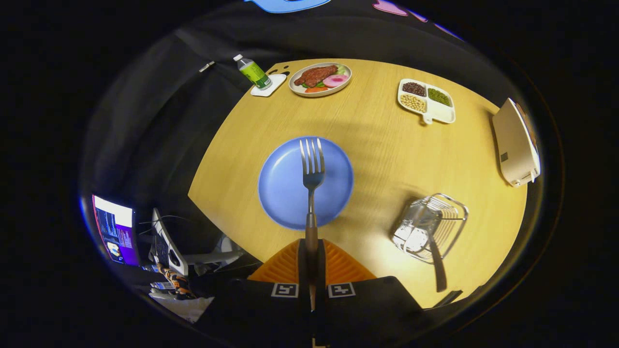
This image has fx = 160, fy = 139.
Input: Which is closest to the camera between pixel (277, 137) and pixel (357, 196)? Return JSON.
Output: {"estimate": "pixel (357, 196)"}
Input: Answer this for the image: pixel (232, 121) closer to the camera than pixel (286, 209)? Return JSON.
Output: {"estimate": false}
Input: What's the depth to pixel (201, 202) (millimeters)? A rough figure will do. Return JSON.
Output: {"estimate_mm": 428}
